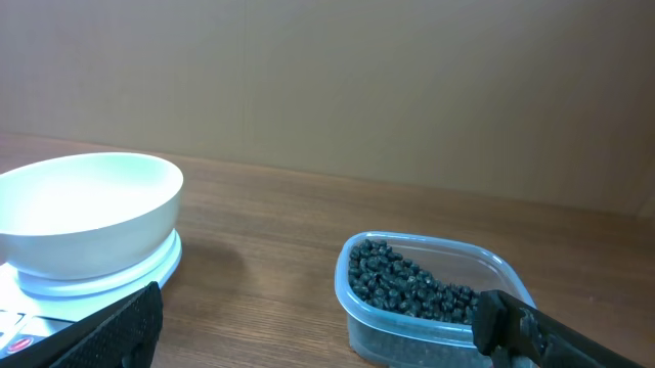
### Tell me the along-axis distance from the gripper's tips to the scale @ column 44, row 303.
0.138m.

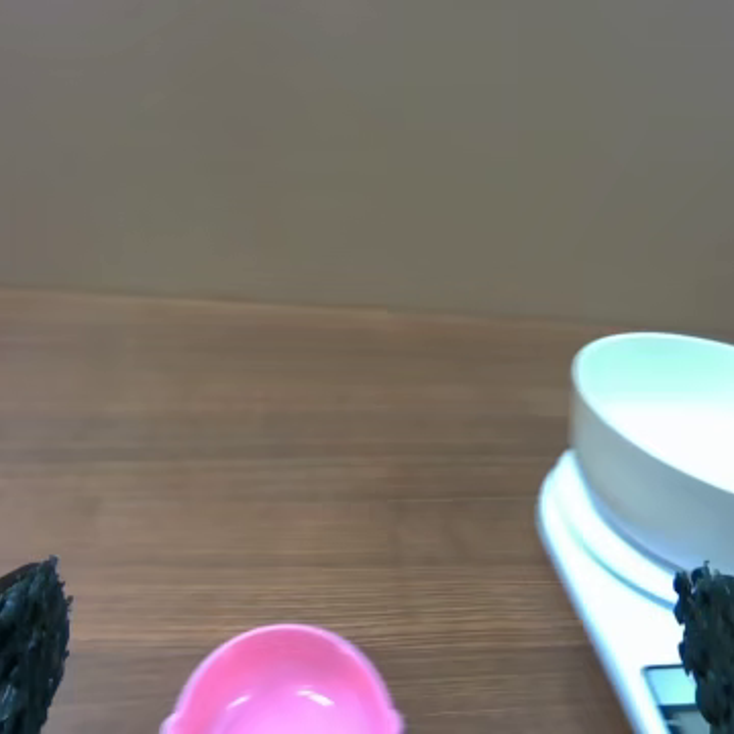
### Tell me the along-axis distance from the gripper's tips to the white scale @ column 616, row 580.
0.175m.

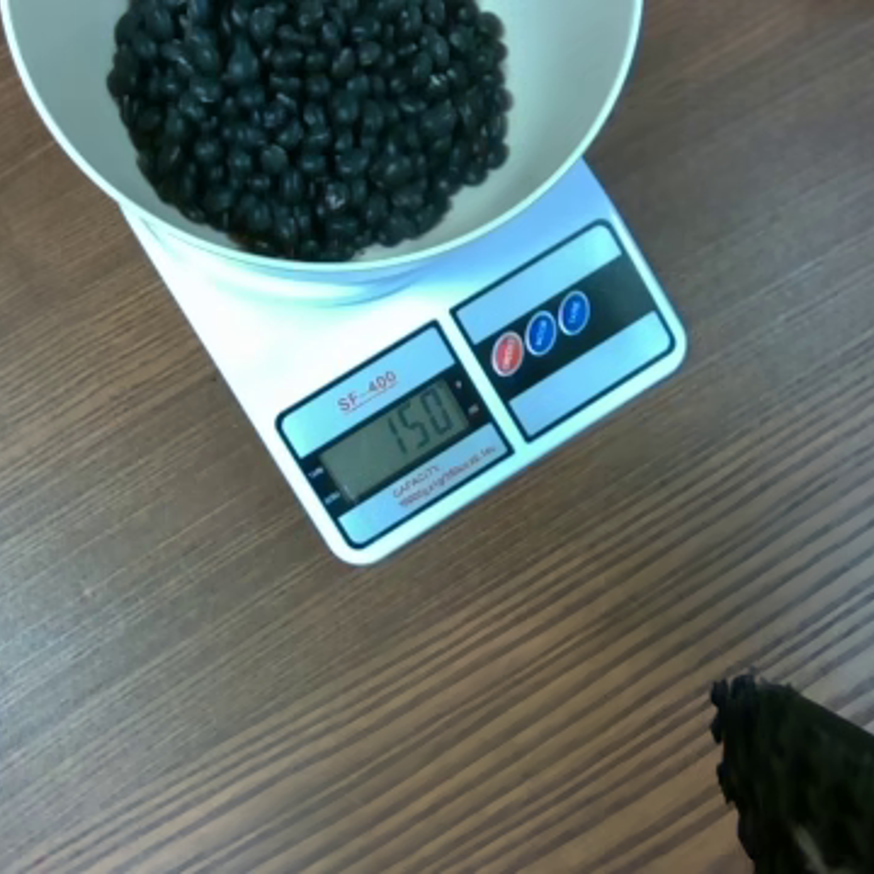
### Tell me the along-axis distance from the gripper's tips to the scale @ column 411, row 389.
0.187m.

